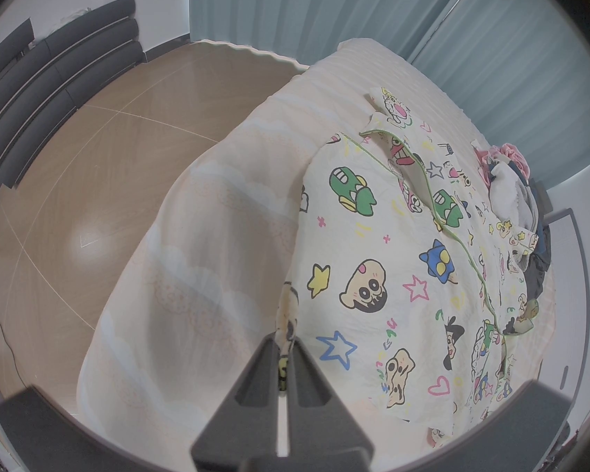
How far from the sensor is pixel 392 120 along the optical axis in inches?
8.64

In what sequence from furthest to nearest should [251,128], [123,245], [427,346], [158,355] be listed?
1. [123,245]
2. [251,128]
3. [427,346]
4. [158,355]

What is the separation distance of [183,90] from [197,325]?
1162 millimetres

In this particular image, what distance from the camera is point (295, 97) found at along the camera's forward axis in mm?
200

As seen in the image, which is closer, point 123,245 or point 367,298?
point 367,298

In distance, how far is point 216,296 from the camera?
96 mm

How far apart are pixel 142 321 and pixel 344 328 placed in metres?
0.122

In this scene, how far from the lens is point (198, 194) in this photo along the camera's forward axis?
0.405ft

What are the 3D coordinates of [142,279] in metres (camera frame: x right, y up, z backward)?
(-0.098, -0.028, -0.090)

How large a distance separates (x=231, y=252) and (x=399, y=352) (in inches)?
5.38

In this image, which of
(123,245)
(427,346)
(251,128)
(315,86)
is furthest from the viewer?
(123,245)

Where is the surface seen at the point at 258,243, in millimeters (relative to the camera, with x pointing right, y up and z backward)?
(-24, -5, -117)

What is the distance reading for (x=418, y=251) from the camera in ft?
0.497

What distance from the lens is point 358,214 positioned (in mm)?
132

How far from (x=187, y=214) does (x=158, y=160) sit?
2.241 ft

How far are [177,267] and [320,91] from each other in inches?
11.11

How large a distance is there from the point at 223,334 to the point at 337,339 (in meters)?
0.067

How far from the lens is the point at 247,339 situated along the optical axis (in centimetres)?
9.4

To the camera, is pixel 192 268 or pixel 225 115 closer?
pixel 192 268

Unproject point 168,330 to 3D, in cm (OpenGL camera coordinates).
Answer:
(-7.2, -5.4, -8.1)

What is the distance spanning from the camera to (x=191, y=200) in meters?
0.121

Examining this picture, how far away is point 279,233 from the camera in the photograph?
12.3 cm

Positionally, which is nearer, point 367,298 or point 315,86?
point 367,298
